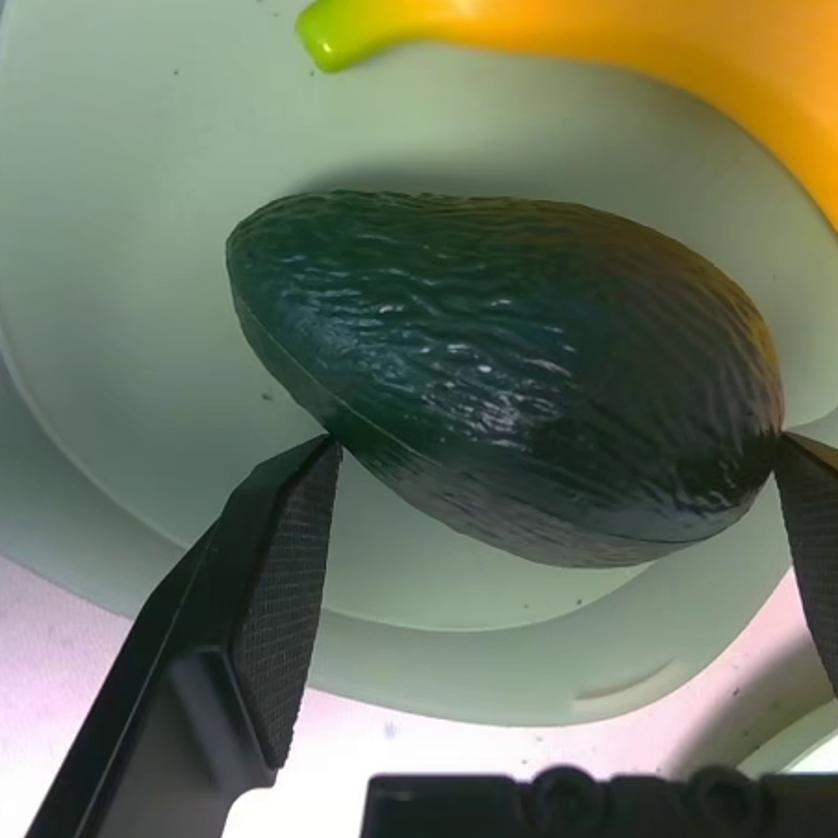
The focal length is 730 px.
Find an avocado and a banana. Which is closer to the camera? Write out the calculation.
Avocado: pixel (540, 369), depth ≈ 10.3 cm
Banana: pixel (829, 63), depth ≈ 13.2 cm
Comparison: 10.3 < 13.2
Answer: avocado
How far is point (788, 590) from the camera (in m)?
0.182
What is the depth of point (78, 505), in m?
0.142
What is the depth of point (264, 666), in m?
0.087
